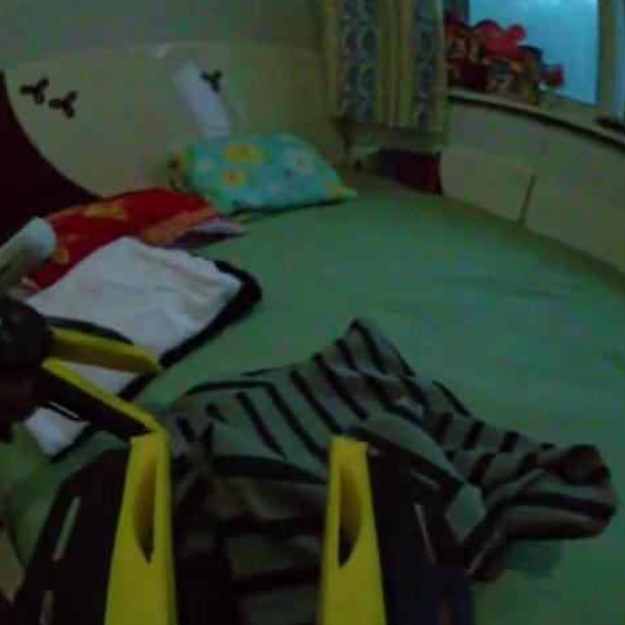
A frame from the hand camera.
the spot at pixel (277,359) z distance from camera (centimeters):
59
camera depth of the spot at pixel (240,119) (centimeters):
164
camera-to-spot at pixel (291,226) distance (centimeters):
123
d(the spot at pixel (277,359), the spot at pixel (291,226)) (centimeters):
73
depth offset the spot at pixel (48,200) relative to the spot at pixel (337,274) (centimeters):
18
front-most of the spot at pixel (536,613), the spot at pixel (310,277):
spot at pixel (536,613)
